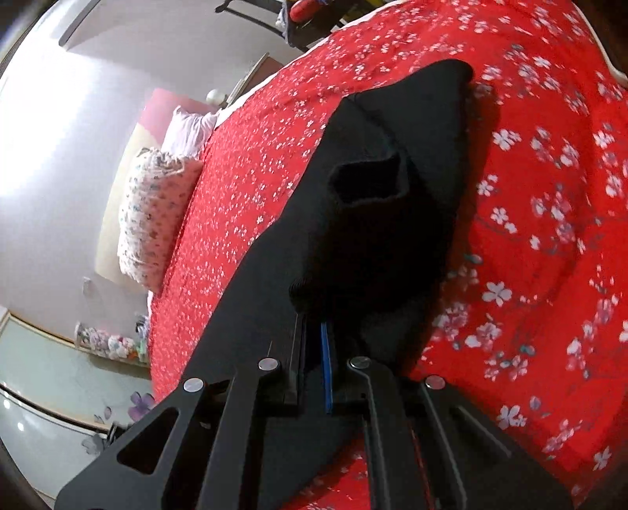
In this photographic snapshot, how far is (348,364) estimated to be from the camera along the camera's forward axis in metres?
0.08

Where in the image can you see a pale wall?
[59,137]

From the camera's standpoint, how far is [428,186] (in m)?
0.10

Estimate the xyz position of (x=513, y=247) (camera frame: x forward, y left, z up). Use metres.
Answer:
(0.064, -0.070, 0.003)

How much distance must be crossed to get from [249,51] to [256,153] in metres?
1.69

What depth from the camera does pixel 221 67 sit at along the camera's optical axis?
1278 mm

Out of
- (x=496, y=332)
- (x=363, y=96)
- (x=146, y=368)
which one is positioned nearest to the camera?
(x=496, y=332)

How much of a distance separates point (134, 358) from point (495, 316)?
239.7 cm

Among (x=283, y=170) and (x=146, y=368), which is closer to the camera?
(x=283, y=170)

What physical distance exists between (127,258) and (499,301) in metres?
1.33

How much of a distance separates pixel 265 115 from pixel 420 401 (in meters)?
0.48

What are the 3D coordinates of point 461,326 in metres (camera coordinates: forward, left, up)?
(0.076, -0.055, -0.027)

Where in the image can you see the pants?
[393, 196]

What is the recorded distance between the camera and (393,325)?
0.10 m

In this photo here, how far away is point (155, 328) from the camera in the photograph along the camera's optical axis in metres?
0.99

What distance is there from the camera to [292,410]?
0.06 m

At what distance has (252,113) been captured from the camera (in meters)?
0.51

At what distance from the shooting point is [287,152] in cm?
27.8

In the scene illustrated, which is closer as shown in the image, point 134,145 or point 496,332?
point 496,332
